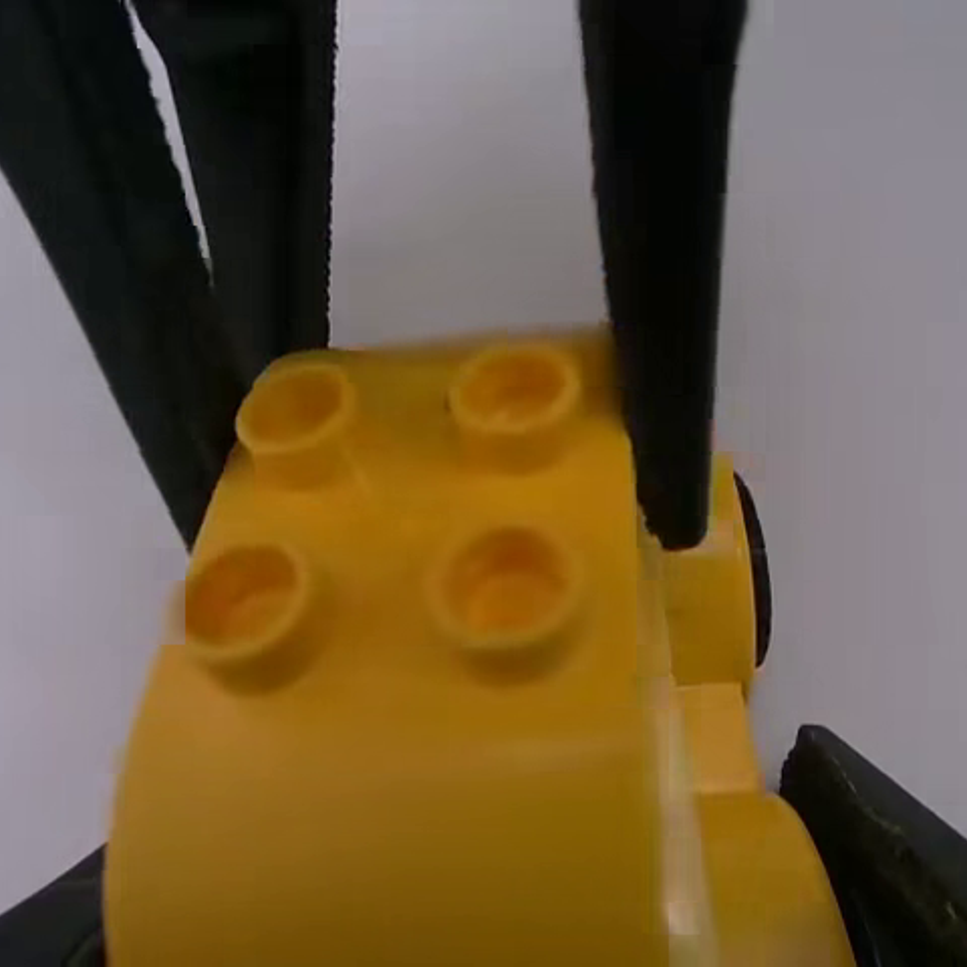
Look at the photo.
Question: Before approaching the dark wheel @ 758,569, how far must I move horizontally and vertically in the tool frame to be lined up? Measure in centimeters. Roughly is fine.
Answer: It's 3 cm right and 2 cm up in the gripper's frame.

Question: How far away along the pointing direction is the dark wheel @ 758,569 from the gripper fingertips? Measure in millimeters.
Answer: Roughly 13 mm.

